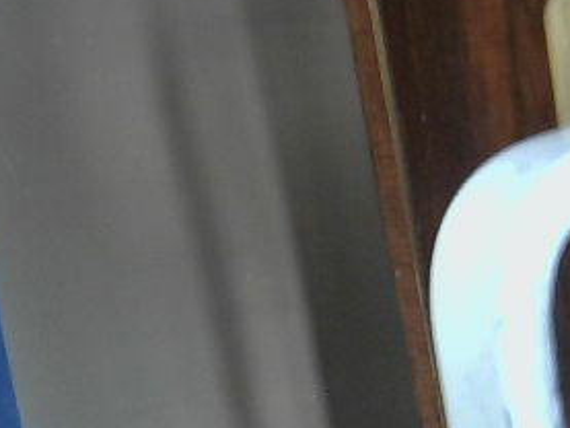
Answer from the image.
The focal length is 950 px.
(1) What is the depth value of point (287, 140)? Answer in centimetres.
Solution: 27.8 centimetres.
(2) what depth is point (206, 225) at
Answer in centimetres.
Solution: 26.6 centimetres.
(3) distance from camera to point (215, 369)? Answer in centimetres.
Solution: 26.9 centimetres.
